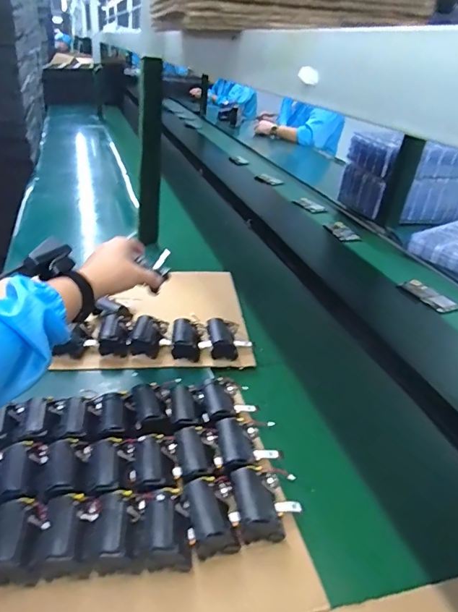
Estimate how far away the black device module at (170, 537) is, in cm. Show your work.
Edge pixels: (162, 493), (166, 569)
Actual size ≈ 7.6 cm
Size in pixels = sqrt((166 - 162)^2 + (569 - 493)^2) = 76 px
Focal length ≈ 420 px
Distance = focal length * actual size / size in pixels = 420 * 7.6 / 76 = 42.0 cm
